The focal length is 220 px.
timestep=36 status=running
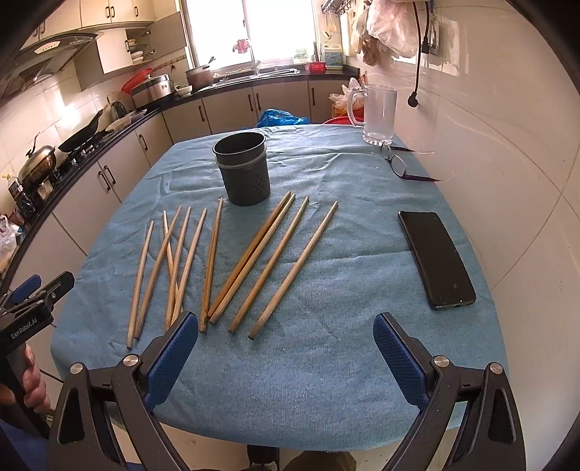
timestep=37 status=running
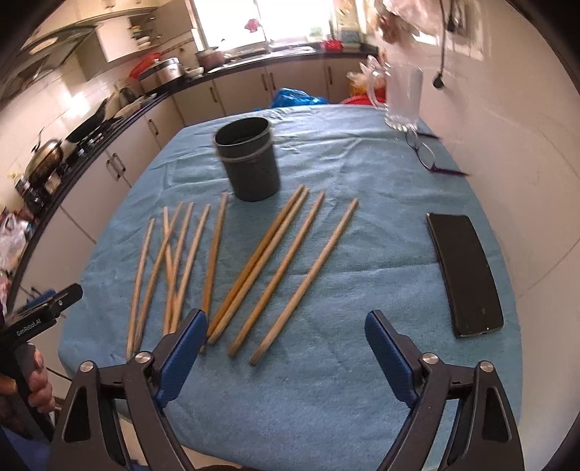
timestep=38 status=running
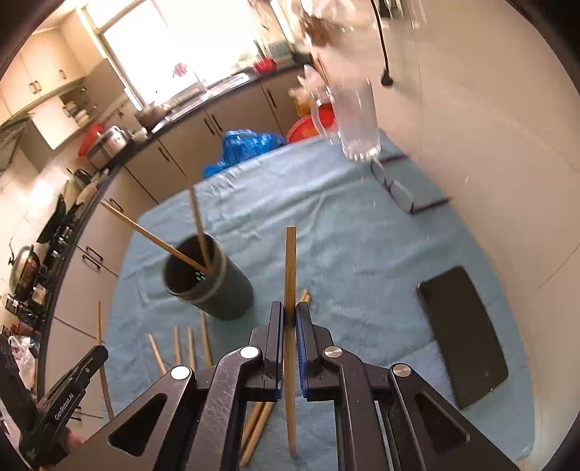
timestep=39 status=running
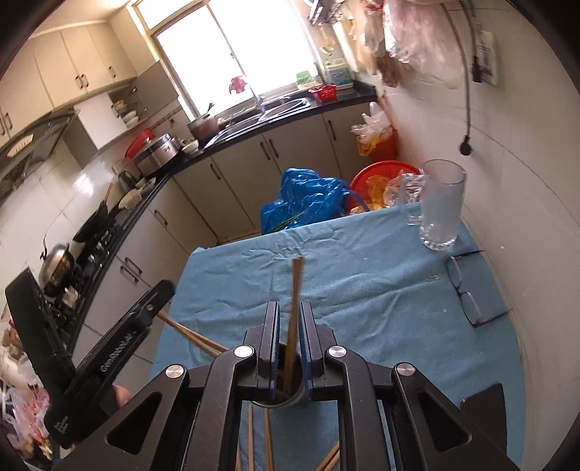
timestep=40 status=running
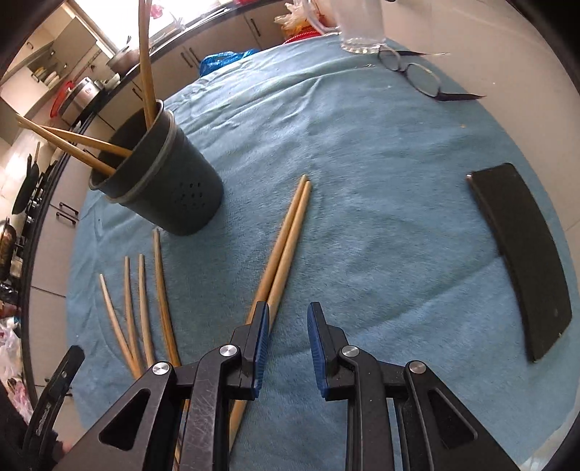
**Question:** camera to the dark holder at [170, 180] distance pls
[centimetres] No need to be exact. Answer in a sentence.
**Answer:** The depth is 14 cm.

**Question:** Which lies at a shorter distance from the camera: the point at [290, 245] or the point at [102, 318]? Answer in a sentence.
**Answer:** That would be the point at [290, 245].

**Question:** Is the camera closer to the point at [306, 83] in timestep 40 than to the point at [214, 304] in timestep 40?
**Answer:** No

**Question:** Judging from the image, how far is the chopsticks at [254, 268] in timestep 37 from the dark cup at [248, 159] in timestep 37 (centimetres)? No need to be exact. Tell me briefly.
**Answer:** Roughly 13 cm in a straight line.

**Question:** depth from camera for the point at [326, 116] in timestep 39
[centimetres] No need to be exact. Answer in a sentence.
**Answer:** That's 108 cm.

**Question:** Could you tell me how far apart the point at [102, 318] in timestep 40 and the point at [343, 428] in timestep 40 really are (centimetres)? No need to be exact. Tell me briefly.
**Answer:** Best guess: 29 cm.

